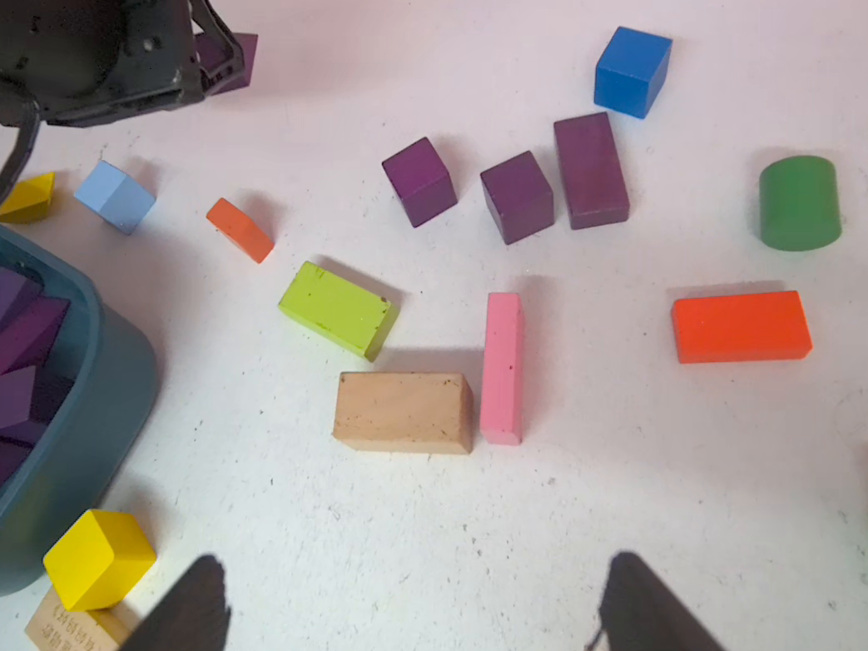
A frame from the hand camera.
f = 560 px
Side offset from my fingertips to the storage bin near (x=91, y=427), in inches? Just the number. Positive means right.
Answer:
-6.2
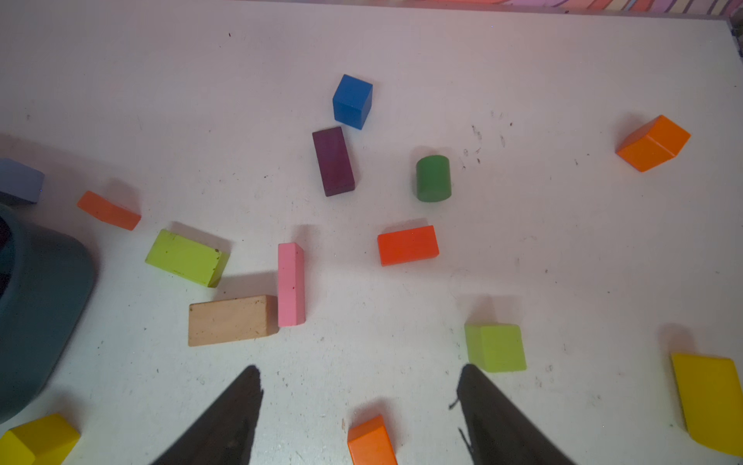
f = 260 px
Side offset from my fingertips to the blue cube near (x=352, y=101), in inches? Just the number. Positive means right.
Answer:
-0.3
